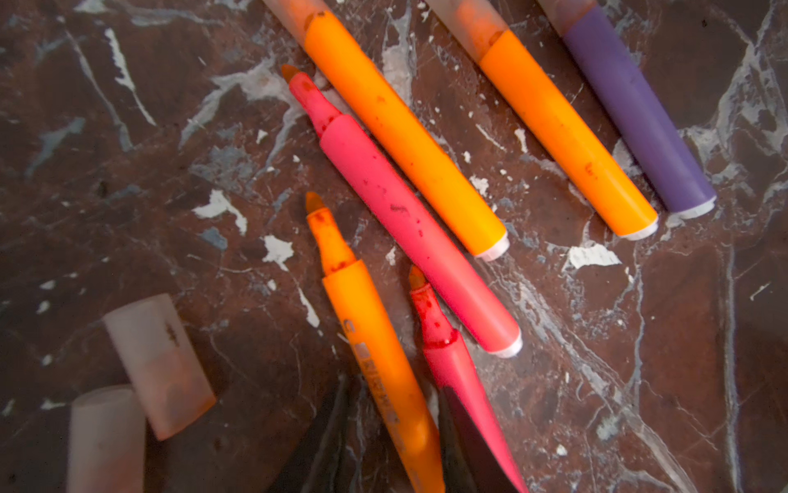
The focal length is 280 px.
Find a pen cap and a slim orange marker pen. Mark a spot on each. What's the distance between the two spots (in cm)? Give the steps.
Pen cap: pixel (146, 331), depth ≈ 7.7 cm
Slim orange marker pen: pixel (337, 55), depth ≈ 9.3 cm
Offset in the image plane ≈ 9.6 cm
Depth offset = 9.3 - 7.7 = 1.6 cm
Distance = sqrt(offset in the image plane^2 + depth offset^2) = sqrt(9.6^2 + 1.6^2) = 9.7 cm
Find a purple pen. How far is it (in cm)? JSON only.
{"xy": [578, 19], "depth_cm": 11.7}
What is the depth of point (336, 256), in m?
0.088
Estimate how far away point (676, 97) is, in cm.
14.0
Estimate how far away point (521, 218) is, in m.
0.118
